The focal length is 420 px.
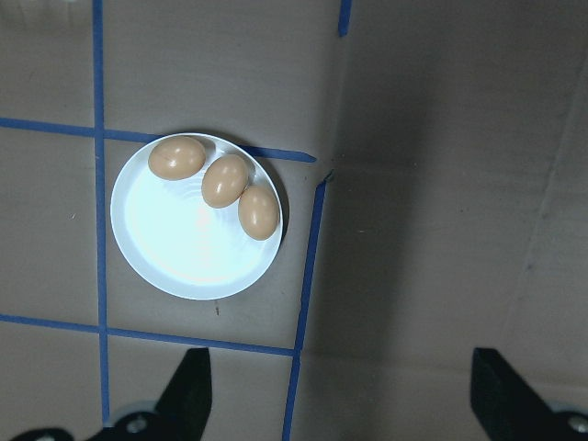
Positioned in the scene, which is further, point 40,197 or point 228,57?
point 40,197

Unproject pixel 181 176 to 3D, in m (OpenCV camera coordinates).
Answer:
(-0.115, -0.044, 0.420)

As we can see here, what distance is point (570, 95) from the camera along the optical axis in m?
0.41

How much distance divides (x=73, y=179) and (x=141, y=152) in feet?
0.30

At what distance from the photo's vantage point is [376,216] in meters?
0.46

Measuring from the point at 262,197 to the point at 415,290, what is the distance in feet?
0.67

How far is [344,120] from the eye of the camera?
42.7 cm

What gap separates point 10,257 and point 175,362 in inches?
8.87

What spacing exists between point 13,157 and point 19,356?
25.1 cm

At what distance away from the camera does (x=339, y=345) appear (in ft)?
1.65

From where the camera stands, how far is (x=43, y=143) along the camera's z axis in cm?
44.8

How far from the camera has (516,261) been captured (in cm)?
46.2

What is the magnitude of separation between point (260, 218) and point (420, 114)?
0.19 m

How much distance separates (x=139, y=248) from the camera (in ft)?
1.55

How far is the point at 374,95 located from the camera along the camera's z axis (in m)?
0.42

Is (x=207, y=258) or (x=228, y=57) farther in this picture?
(x=207, y=258)

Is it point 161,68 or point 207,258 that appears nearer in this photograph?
point 161,68

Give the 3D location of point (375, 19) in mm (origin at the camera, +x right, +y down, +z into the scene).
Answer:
(73, -189, 399)

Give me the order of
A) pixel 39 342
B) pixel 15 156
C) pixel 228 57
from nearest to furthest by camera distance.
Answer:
pixel 228 57 → pixel 15 156 → pixel 39 342

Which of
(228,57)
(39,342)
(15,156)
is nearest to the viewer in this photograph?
(228,57)

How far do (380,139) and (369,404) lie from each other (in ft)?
1.07

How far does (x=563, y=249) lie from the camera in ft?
1.50

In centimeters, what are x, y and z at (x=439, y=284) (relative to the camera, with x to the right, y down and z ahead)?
(15.8, 7.1, 47.5)
